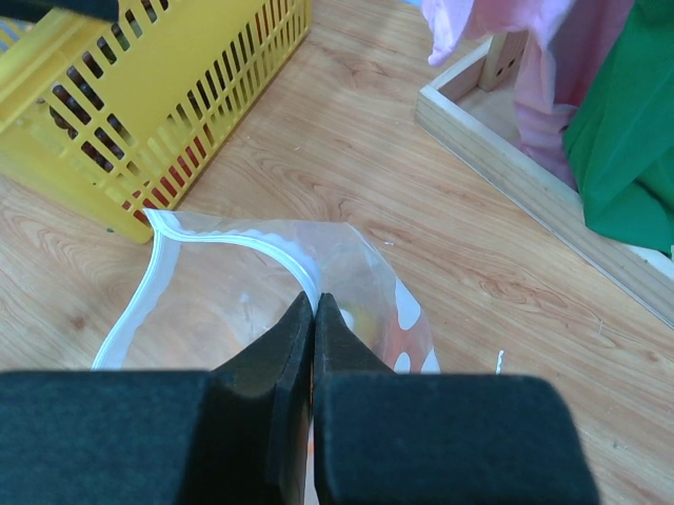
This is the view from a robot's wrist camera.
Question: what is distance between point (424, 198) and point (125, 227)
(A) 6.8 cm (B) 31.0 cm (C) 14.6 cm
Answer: B

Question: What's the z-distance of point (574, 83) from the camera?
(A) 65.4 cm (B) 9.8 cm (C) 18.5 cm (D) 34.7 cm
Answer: D

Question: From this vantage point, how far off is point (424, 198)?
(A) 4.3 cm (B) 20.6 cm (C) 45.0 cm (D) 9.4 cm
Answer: C

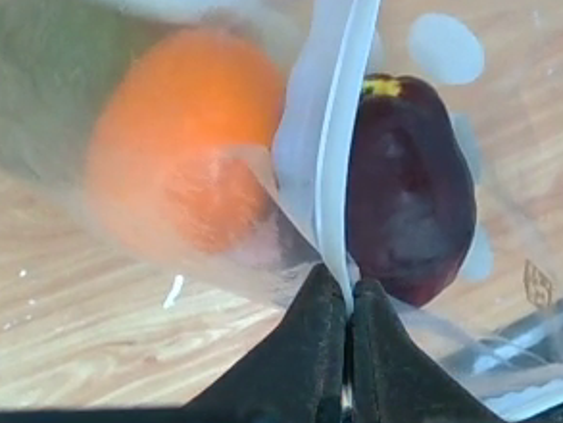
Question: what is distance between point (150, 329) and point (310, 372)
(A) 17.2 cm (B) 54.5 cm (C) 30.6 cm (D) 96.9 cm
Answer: C

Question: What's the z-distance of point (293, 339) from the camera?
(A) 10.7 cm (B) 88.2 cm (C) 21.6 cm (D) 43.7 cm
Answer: A

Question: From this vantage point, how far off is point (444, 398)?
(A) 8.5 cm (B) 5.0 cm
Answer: A

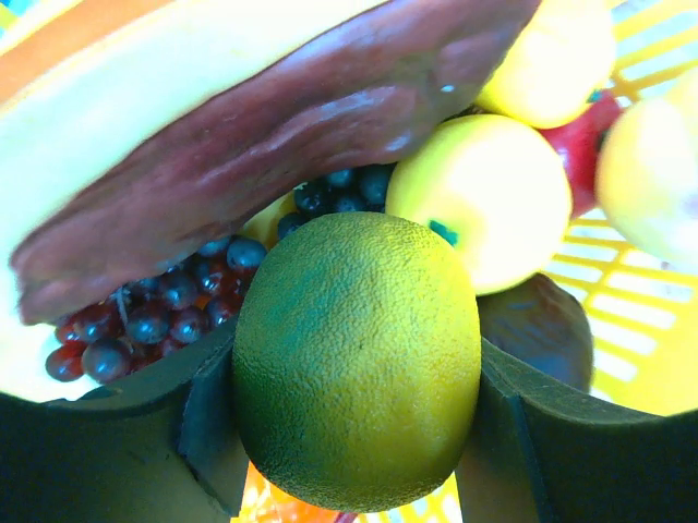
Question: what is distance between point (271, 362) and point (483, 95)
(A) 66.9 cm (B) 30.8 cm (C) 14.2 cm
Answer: C

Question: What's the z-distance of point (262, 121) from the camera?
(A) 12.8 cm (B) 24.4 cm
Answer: A

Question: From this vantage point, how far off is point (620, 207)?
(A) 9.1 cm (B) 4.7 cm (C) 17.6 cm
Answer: C

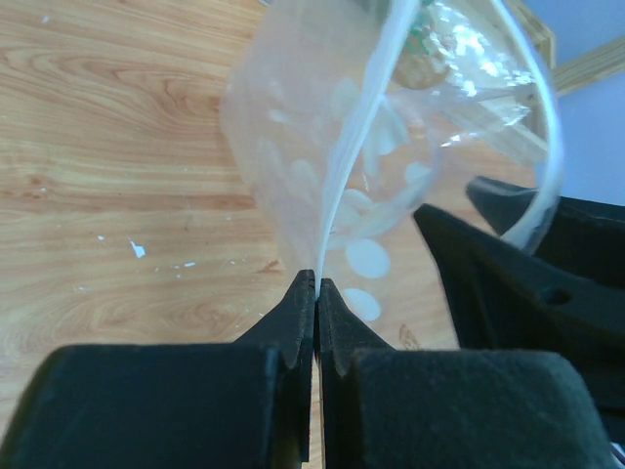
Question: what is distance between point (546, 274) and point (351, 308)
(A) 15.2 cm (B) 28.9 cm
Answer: B

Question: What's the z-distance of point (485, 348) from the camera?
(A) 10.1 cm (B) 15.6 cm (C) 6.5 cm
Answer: B

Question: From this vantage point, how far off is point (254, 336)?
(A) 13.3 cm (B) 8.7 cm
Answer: B

